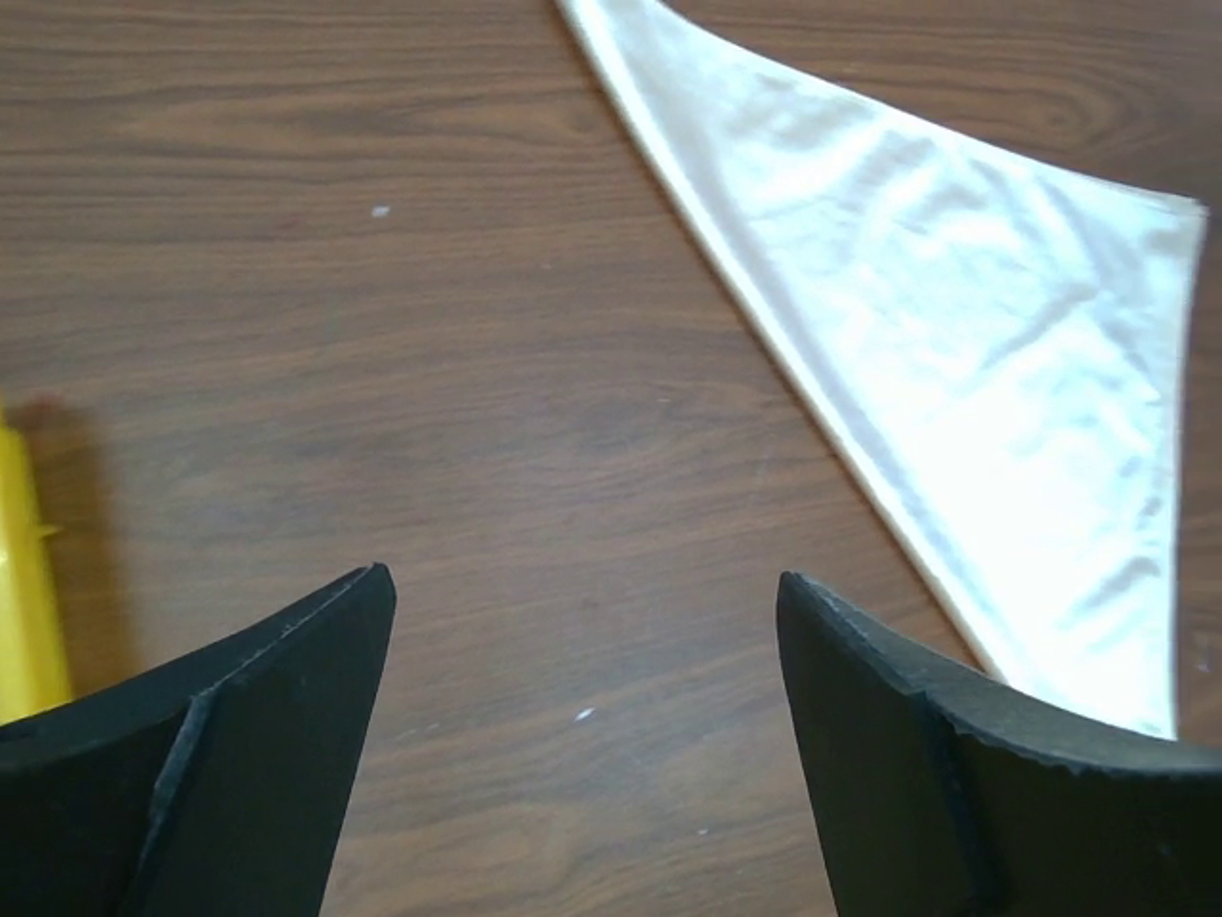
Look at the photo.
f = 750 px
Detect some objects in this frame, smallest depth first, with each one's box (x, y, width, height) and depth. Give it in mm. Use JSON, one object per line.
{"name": "yellow plastic object", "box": [0, 405, 71, 319], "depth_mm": 266}
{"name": "white cloth", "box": [558, 0, 647, 737], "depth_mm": 470}

